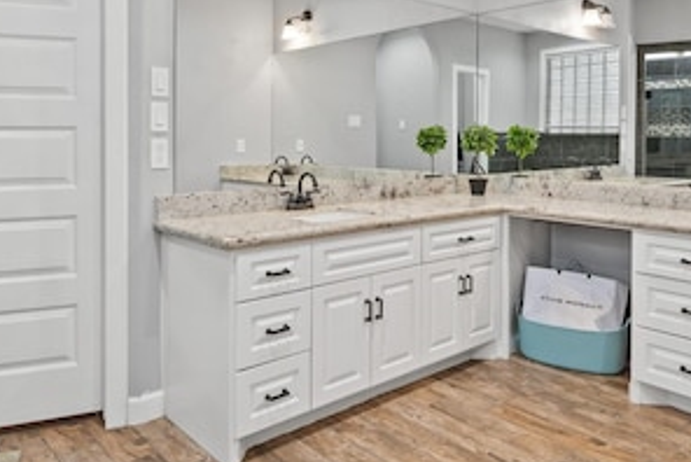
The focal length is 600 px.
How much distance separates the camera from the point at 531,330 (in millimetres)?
3489

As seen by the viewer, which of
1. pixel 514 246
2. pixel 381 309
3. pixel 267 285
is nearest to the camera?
pixel 267 285

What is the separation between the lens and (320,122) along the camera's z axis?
324 cm

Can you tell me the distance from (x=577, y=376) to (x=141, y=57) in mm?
2686

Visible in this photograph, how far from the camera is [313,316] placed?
2590mm

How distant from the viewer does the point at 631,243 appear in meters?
3.17

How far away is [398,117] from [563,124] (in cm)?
103

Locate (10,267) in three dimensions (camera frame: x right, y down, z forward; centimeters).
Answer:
(-139, 13, 252)

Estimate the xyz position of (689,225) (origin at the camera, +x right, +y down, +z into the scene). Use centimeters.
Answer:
(153, -5, 272)

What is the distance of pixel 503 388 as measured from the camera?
3.16 metres

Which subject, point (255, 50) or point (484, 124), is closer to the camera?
point (255, 50)

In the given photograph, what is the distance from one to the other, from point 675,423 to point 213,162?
236 cm

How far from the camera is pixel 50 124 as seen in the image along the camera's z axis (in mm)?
2494

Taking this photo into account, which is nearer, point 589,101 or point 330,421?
point 330,421

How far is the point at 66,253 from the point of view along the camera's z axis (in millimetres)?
2613

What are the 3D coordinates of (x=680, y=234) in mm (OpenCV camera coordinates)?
(1488, -8, 2729)

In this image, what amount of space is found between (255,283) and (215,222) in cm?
46

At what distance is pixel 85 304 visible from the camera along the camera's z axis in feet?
8.74

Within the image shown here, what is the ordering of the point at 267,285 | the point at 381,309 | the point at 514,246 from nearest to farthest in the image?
1. the point at 267,285
2. the point at 381,309
3. the point at 514,246

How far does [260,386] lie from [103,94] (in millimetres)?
1372

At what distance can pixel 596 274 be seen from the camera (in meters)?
3.66

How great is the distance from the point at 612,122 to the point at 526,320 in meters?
1.25

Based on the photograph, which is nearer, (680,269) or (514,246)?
(680,269)
